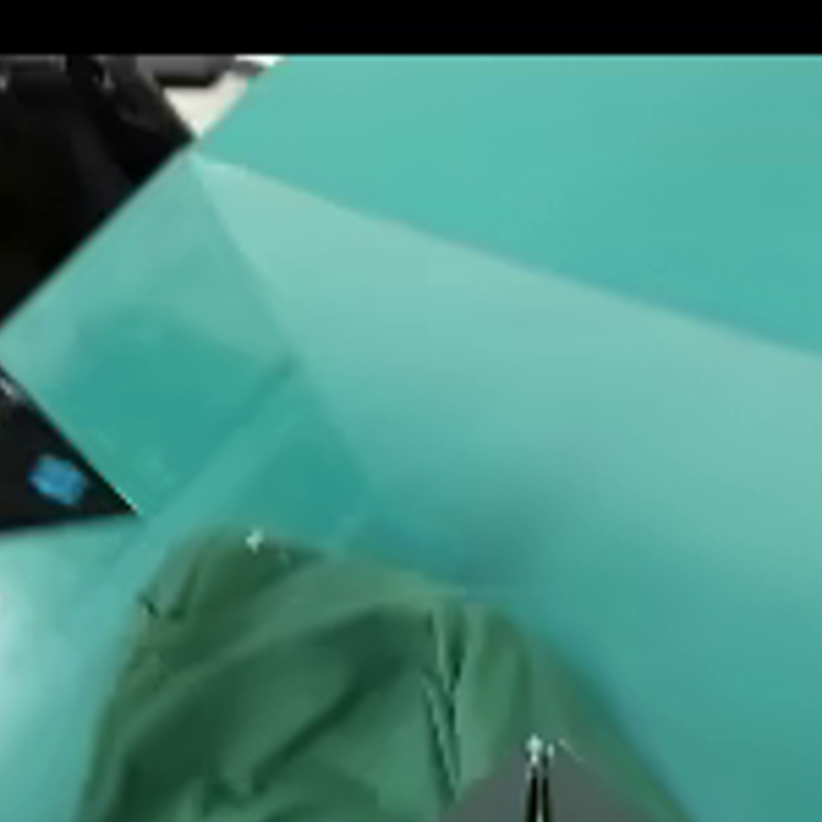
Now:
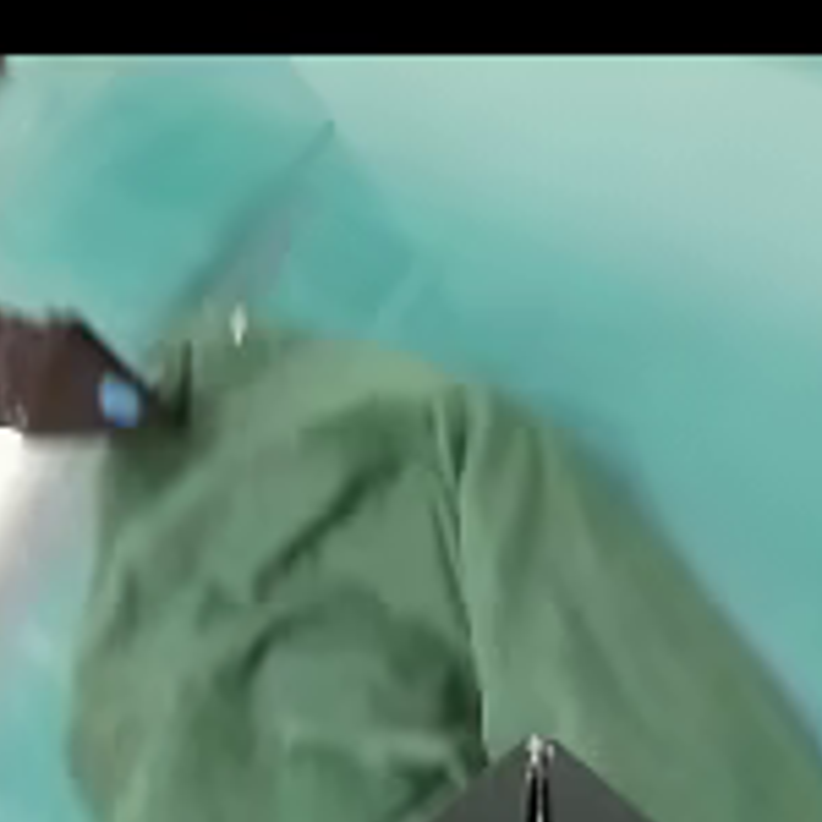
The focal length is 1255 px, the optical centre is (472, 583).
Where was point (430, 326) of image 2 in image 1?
[439, 548]
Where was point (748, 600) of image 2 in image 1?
[723, 803]
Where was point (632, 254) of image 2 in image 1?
[621, 497]
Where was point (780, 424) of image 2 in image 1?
[751, 649]
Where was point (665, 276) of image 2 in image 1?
[650, 517]
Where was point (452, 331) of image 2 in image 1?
[458, 554]
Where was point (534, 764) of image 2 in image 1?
on the gripper
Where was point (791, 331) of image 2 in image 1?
[760, 570]
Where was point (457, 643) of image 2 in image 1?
out of view
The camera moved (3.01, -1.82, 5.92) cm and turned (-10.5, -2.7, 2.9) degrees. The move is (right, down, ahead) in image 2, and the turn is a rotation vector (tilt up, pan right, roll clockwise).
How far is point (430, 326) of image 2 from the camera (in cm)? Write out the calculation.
Match in image 1: (439, 548)
Lens distortion: small
Without the rotation = (439, 548) rotated by (10.5, 2.7, -2.9) degrees = (491, 314)
Disparity in x = 491 − 430 = 61 px
Pixels from centre = 491 − 472 = 19 px
Depth = (focal length × move right − pixels from centre × move ahead) ÷ disparity = (1255 × 3.01 − 19 × 5.92) ÷ 61 = (3777.55 − 112.48) ÷ 61 = 3665.07 ÷ 61 = 60.1 cm
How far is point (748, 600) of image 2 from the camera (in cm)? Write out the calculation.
Match in image 1: (723, 803)
Lens distortion: small
Without the rotation = (723, 803) rotated by (10.5, 2.7, -2.9) degrees = (786, 558)
Disparity in y = 558 − 600 = -42 px
Pixels from centre = 558 − 583 = -25 px
Depth = (focal length × move down − pixels from centre × move ahead) ÷ disparity = (1255 × (-1.82) − (-25) × 5.92) ÷ (-42) = (-2284.1 − (-148)) ÷ (-42) = -2136.1 ÷ (-42) = 50.9 cm
